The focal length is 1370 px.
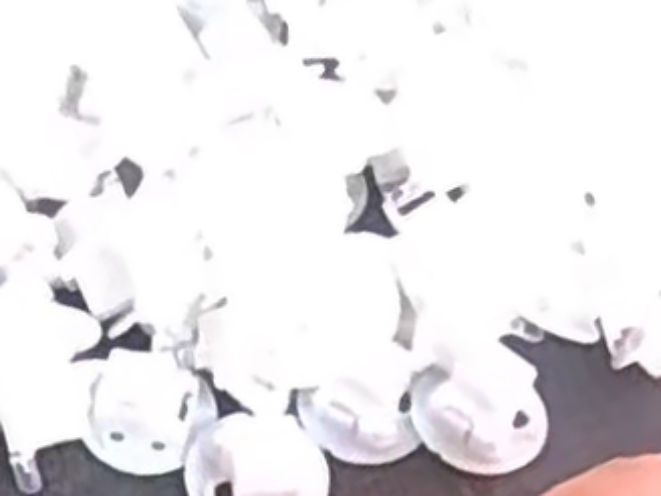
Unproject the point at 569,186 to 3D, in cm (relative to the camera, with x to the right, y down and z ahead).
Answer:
(6.2, -1.6, 35.6)

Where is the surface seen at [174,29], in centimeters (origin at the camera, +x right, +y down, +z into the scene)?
(-4.5, -6.3, 38.9)

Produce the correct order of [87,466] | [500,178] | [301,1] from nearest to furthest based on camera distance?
[87,466], [500,178], [301,1]

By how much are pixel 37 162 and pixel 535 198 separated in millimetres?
130

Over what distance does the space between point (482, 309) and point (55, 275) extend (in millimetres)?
105

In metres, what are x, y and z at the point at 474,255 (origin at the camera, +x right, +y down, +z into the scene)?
(0.036, 0.002, 0.339)

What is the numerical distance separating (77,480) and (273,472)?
0.045m

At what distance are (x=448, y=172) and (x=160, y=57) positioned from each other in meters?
0.089

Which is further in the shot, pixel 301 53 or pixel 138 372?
pixel 301 53

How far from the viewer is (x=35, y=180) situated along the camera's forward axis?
35.2 centimetres

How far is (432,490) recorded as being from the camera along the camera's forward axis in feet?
1.064

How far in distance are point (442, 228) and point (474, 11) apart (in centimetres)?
7.7

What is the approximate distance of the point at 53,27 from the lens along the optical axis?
38.6 centimetres

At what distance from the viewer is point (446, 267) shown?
33.6cm

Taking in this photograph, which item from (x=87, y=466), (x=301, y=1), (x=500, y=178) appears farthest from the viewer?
(x=301, y=1)

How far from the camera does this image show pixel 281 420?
32.8 centimetres

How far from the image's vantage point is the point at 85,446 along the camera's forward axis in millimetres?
320

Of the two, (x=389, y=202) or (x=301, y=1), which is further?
(x=301, y=1)

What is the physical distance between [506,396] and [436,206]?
2.00 inches

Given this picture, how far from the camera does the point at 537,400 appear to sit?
0.335 meters

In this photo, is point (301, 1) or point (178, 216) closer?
point (178, 216)

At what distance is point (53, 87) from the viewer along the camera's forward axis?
14.65 inches

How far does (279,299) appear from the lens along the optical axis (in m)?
0.334
